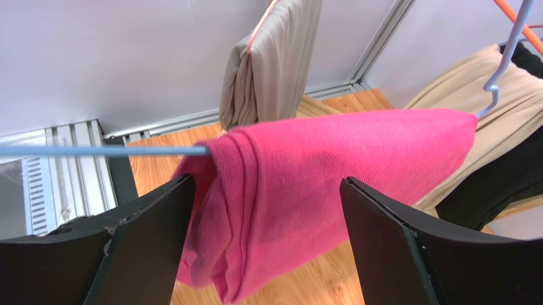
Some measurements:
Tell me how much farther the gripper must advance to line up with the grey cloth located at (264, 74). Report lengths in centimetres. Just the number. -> 21.9
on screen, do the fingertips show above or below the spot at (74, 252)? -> above
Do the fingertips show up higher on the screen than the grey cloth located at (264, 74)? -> no
